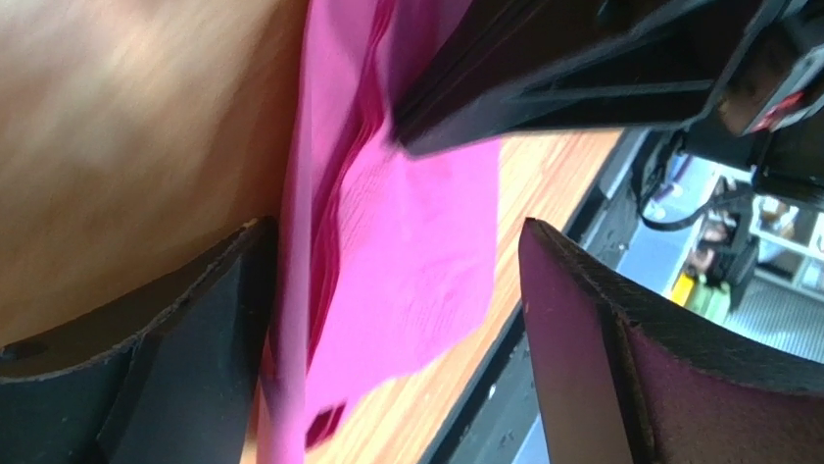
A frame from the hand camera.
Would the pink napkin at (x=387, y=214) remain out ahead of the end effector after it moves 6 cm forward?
No
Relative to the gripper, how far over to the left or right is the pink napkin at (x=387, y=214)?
Left: 0.3 cm
